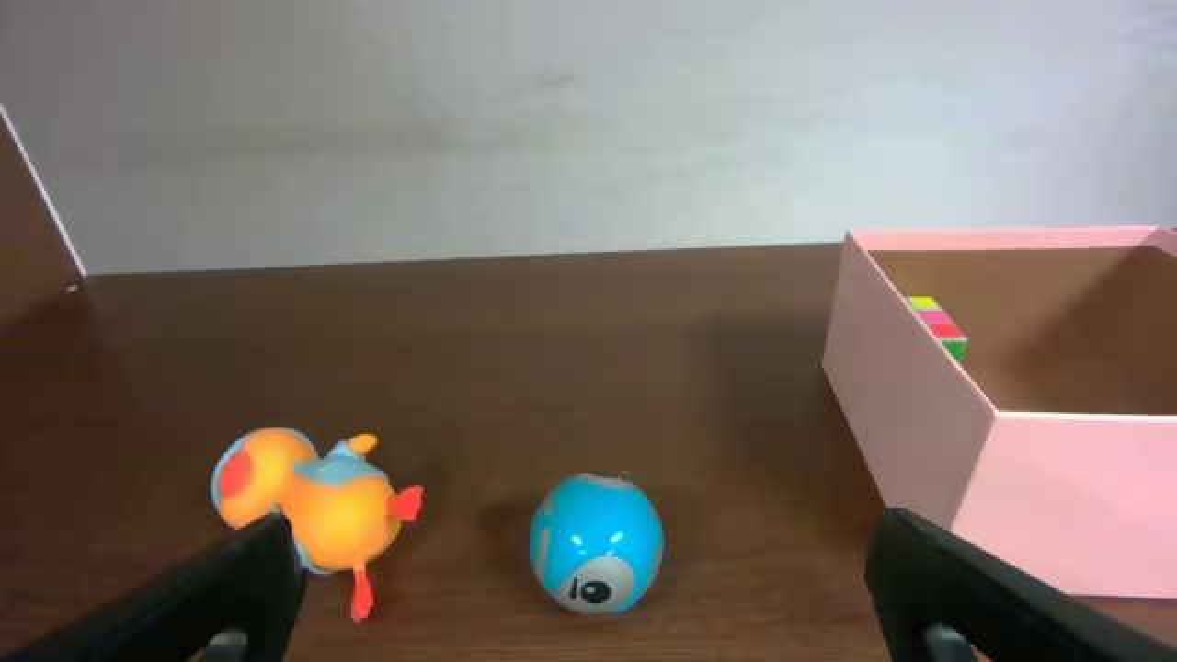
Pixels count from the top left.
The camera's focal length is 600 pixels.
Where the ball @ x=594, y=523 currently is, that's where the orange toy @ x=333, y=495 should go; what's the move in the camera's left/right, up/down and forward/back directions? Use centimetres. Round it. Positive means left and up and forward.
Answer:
-12, +0, -3
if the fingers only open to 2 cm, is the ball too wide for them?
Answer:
Yep
